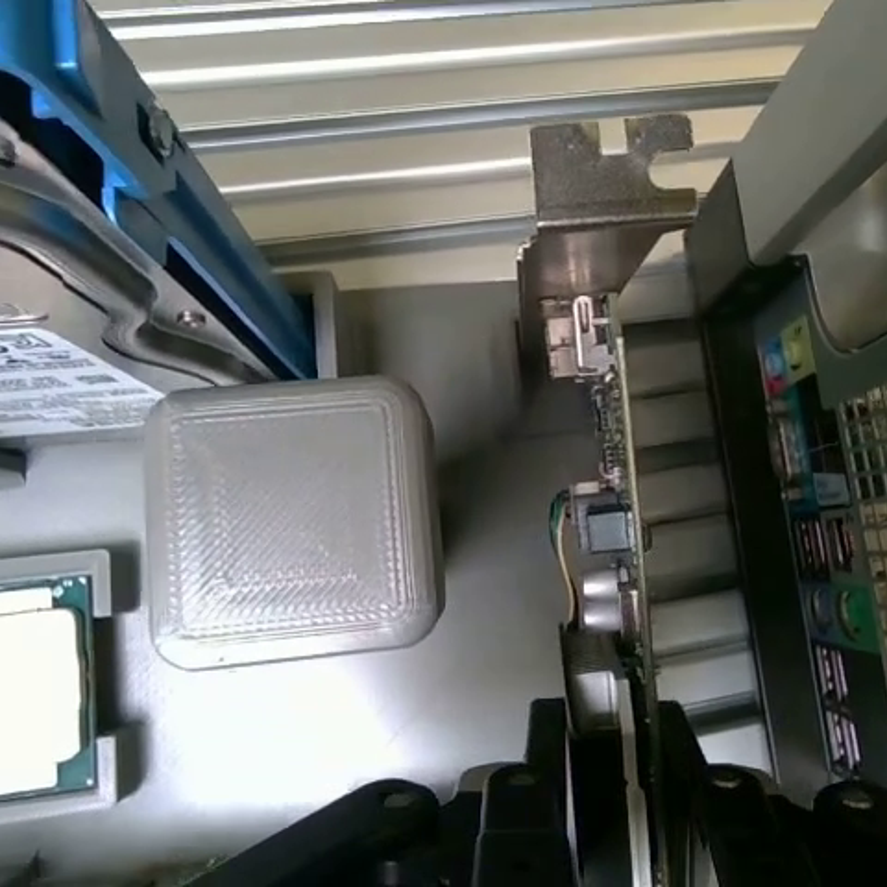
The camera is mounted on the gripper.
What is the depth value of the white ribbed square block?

Approximately 75 millimeters

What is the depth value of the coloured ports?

Approximately 203 millimeters

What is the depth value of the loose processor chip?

Approximately 183 millimeters

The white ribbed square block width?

Approximately 30 millimeters

